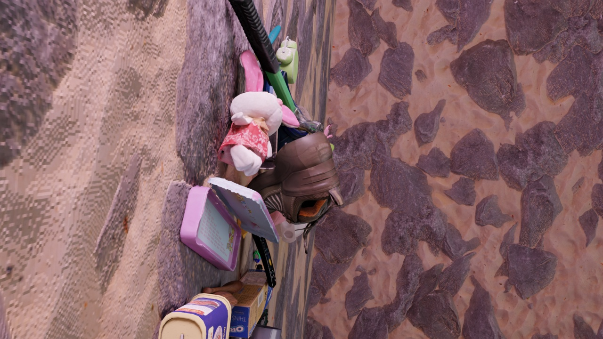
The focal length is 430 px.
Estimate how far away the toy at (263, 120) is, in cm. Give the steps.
Edge pixels: (253, 54), (228, 164)
Actual size parallel to the image plane ~ 17.0 cm
Size in pixels = sqrt((253 - 228)**2 + (164 - 54)**2) = 113 px
Distance from the camera = focal length * actual size / size in pixels = 430 * 17.0 / 113 = 64.7 cm
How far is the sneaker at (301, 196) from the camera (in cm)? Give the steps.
Edge pixels: (332, 145), (269, 212)
Actual size parallel to the image plane ~ 14.2 cm
Size in pixels = sqrt((332 - 269)**2 + (212 - 145)**2) = 92 px
Distance from the camera = focal length * actual size / size in pixels = 430 * 14.2 / 92 = 66.4 cm
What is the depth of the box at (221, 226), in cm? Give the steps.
Edge pixels: (179, 235), (277, 235)
Actual size parallel to the image plane ~ 13.7 cm
Size in pixels = 277 - 179 = 98 px
Distance from the camera = focal length * actual size / size in pixels = 430 * 13.7 / 98 = 60.1 cm
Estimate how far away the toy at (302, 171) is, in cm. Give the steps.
Edge pixels: (310, 133), (310, 222)
Actual size parallel to the image plane ~ 17.8 cm
Size in pixels = 222 - 133 = 89 px
Distance from the camera = focal length * actual size / size in pixels = 430 * 17.8 / 89 = 86.0 cm
